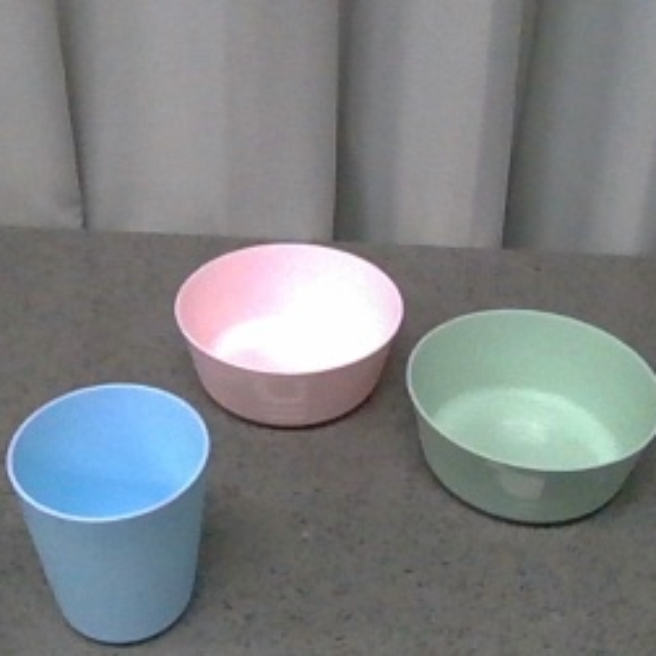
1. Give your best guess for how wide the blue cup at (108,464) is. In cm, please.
about 6.8 cm
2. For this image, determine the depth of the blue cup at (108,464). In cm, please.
about 43.3 cm
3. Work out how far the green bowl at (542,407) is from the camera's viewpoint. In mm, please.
about 537 mm
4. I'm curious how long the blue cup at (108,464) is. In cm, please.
about 9.8 cm
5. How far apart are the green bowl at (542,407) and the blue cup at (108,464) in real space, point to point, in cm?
about 23.3 cm
